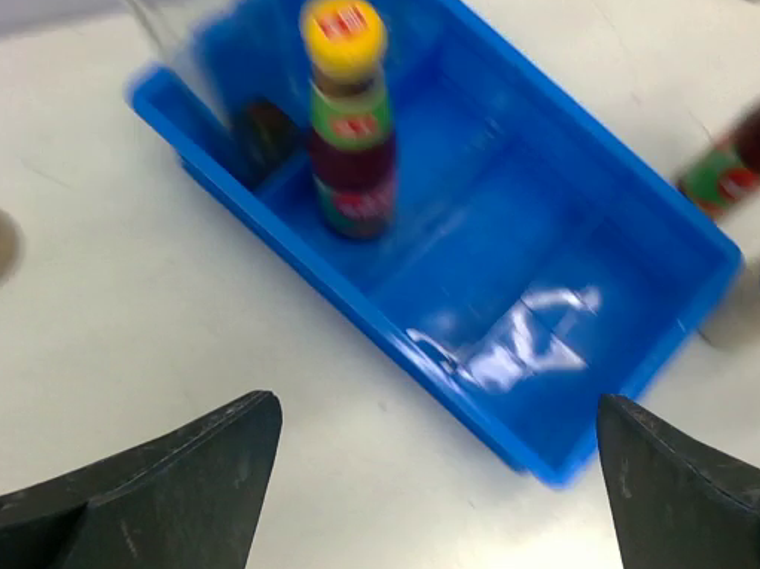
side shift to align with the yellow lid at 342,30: left 0.045 m
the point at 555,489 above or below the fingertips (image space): below
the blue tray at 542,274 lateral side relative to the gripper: right
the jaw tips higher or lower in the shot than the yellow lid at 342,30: lower
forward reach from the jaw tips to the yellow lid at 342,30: 0.183 m
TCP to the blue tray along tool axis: 0.231 m
